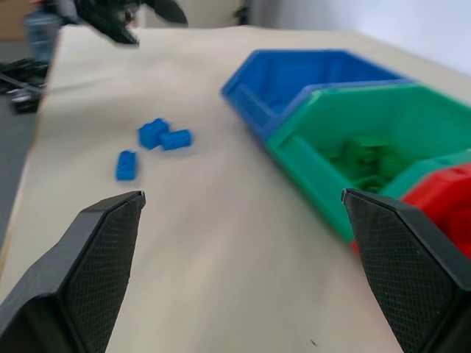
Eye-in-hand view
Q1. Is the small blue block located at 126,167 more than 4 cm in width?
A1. No.

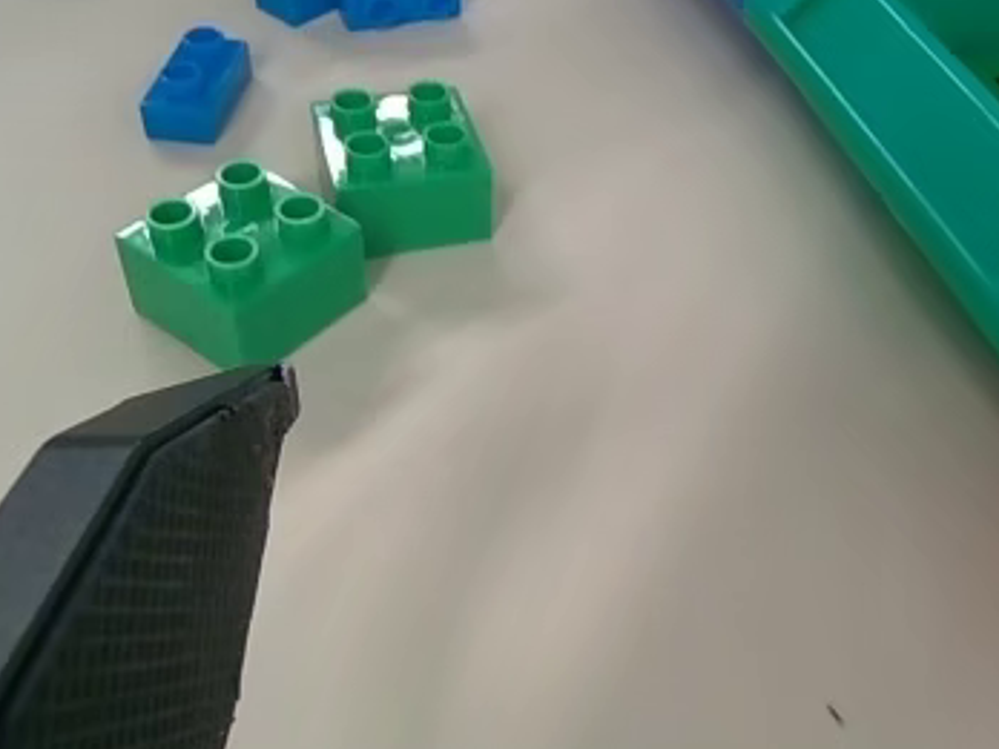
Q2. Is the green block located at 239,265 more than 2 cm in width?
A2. Yes.

